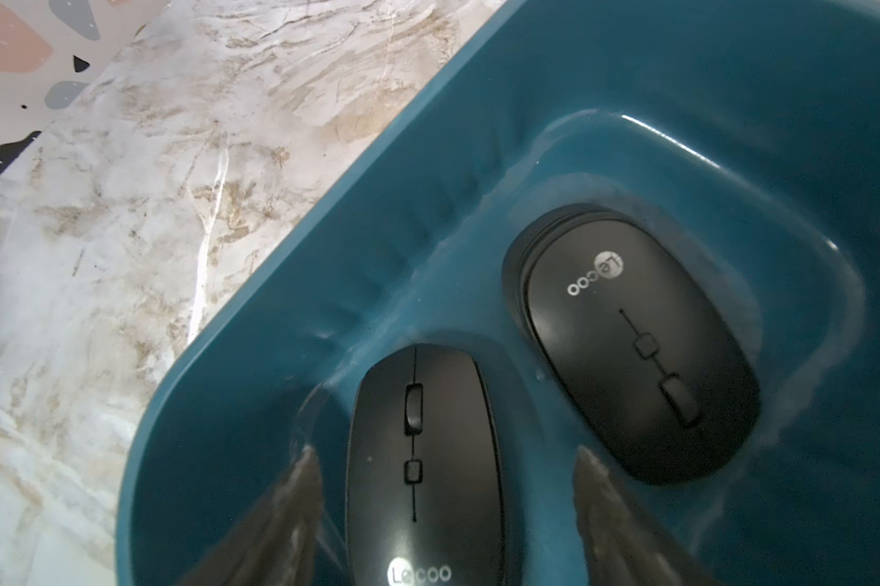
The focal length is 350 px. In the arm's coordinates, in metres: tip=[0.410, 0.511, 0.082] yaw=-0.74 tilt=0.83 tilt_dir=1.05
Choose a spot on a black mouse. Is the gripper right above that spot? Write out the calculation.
Black mouse: at (633, 338)
Where the gripper would land: (467, 457)
Offset right in the picture ≈ 0.055 m
Offset up in the picture ≈ 0.034 m
Picture right, in the arm's axes = (cos(yaw), sin(yaw)) = (cos(-0.74), sin(-0.74)) = (0.738, -0.674)
Picture up, in the arm's axes = (-sin(yaw), cos(yaw)) = (0.674, 0.738)
Move = offset right × picture right + offset up × picture up = 0.055 × (0.738, -0.674) + 0.034 × (0.674, 0.738) = (0.064, -0.012) m
Target = tip + move = (0.410, 0.511) + (0.064, -0.012) = (0.474, 0.499) m
Distance to move = √(0.064² + (-0.012)²) = 0.065 m
Lined up (within 0.02 m)? 0.065 ≥ 0.02, so no
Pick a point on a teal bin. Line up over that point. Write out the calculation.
Teal bin: at (711, 94)
Where the gripper would land: (467, 457)
Offset right in the picture ≈ 0.096 m
Offset up in the picture ≈ 0.119 m
Picture right, in the arm's axes = (cos(yaw), sin(yaw)) = (cos(-0.74), sin(-0.74)) = (0.738, -0.674)
Picture up, in the arm's axes = (-sin(yaw), cos(yaw)) = (0.674, 0.738)
Move = offset right × picture right + offset up × picture up = 0.096 × (0.738, -0.674) + 0.119 × (0.674, 0.738) = (0.151, 0.023) m
Target = tip + move = (0.410, 0.511) + (0.151, 0.023) = (0.561, 0.534) m
Distance to move = √(0.151² + 0.023²) = 0.153 m
Already lined up (within 0.02 m)? 0.153 ≥ 0.02, so no
